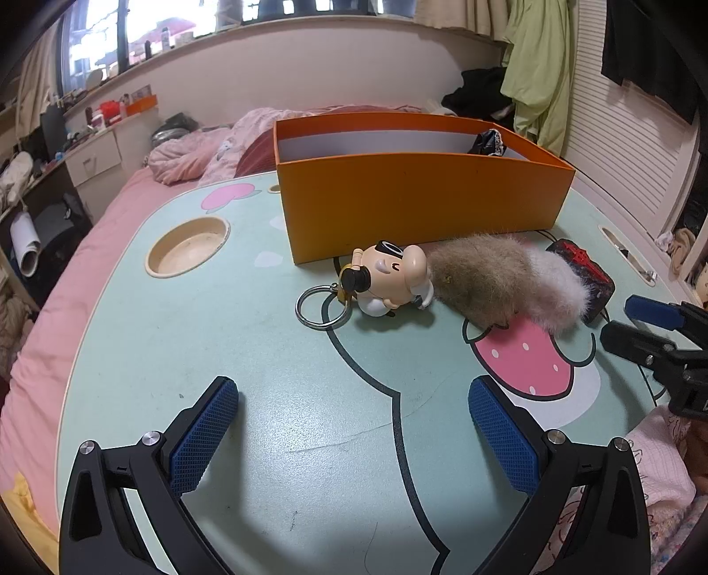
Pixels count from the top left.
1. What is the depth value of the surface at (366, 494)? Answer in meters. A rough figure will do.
0.09
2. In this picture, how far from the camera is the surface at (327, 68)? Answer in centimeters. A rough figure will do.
95
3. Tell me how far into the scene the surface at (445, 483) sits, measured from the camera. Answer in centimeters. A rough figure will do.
9
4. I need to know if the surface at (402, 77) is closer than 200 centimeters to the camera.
Yes.
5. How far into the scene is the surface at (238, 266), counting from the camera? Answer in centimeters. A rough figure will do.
18
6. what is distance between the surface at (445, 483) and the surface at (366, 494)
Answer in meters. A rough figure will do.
0.03
